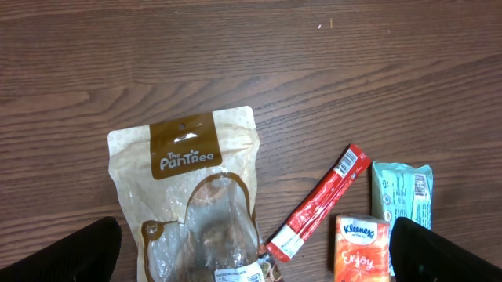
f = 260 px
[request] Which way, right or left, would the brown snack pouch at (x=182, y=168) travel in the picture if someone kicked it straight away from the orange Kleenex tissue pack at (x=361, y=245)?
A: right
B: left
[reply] B
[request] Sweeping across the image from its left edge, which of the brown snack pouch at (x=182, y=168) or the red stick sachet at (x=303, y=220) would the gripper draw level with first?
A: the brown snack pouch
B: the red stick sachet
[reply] A
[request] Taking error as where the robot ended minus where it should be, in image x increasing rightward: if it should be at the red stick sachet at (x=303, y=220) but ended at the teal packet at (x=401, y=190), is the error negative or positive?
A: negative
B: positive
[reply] B
